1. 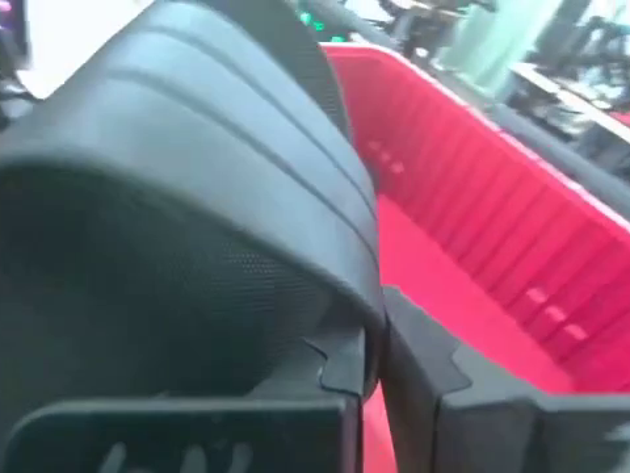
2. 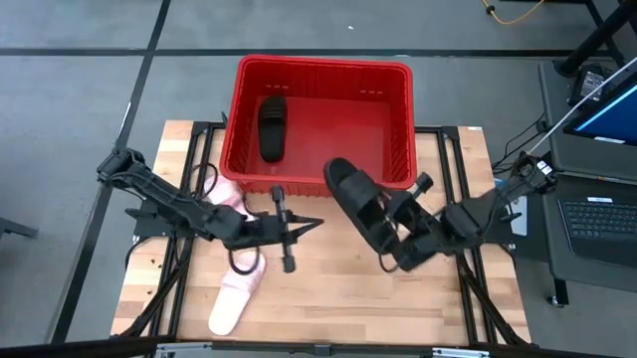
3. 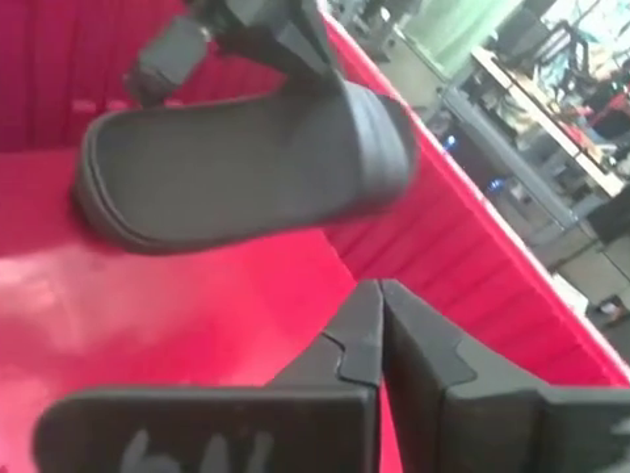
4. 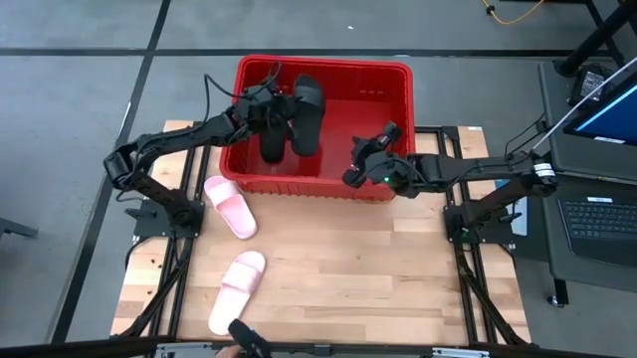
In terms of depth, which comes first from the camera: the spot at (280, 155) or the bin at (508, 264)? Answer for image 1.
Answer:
That's the spot at (280, 155).
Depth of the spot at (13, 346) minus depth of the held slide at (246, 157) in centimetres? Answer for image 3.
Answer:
Around 6.8 centimeters deeper.
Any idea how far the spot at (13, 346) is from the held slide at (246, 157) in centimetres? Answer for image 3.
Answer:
It comes to 24.5 centimeters.
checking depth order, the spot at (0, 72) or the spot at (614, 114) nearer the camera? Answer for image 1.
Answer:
The spot at (0, 72), I think.
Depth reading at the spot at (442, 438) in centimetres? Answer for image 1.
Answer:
Estimated at 6.4 centimeters.
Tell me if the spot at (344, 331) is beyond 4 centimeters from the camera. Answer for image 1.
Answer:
yes
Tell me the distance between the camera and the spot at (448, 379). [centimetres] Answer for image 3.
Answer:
The depth is 5.9 centimeters.
